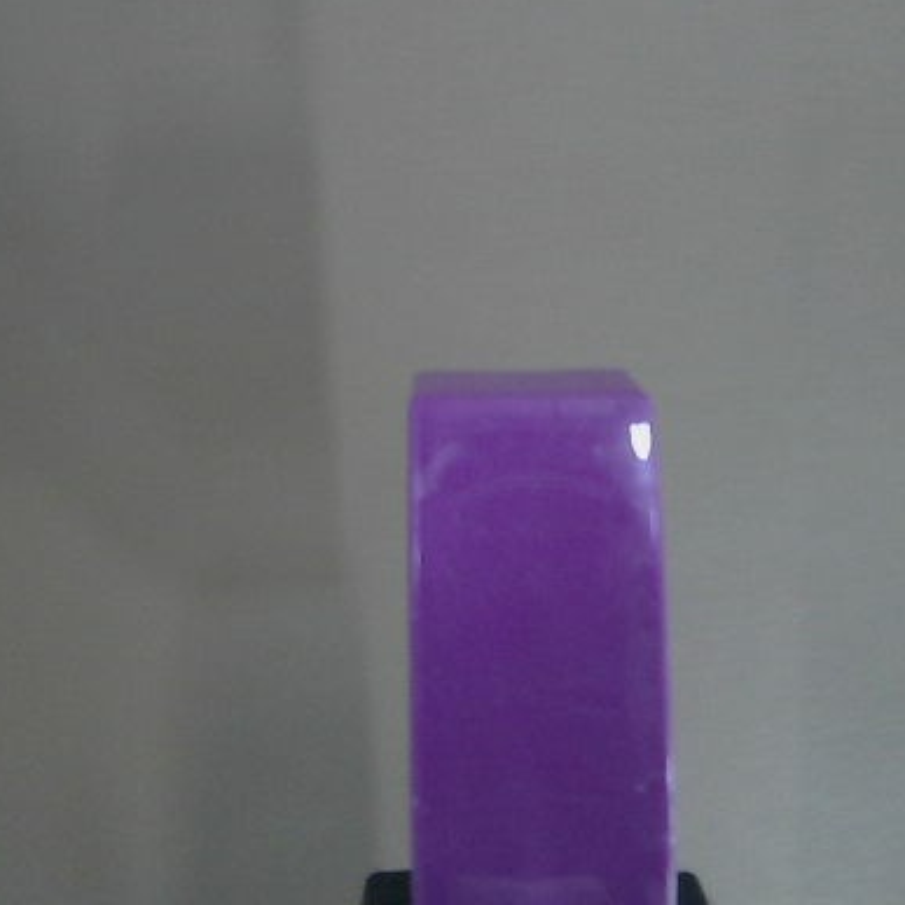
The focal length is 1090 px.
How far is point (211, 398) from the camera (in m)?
0.220
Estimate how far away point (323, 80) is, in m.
0.213
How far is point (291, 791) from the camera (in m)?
0.230
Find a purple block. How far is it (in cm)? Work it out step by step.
Location: (536, 529)
Edge pixels: (413, 640), (663, 637)
Size in pixels = sqrt((663 - 413)^2 + (640 - 637)^2) = 250 px
Physical size: about 3.0 cm
Distance from the camera = focal length * physical size / size in pixels = 1090 * 3.0 / 250 = 13.1 cm
